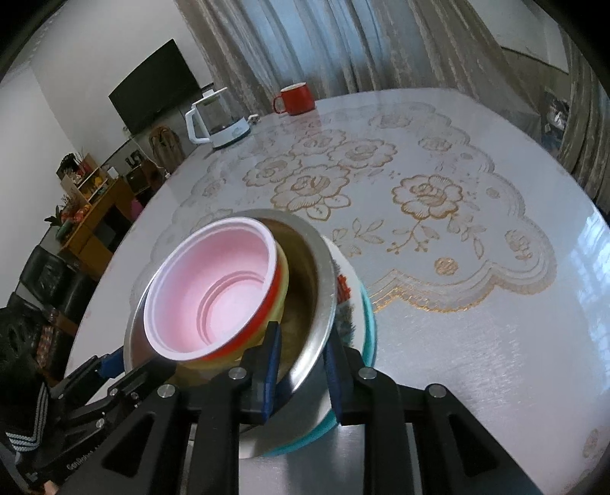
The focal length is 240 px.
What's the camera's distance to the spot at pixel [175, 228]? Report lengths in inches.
~15.1 inches
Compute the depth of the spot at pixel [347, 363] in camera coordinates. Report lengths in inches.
~3.3 inches
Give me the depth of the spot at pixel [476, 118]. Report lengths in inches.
~12.7 inches
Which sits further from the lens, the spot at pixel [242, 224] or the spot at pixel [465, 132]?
The spot at pixel [465, 132]
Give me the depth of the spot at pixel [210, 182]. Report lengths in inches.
~17.9 inches
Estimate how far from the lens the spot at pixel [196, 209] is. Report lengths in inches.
~15.4 inches
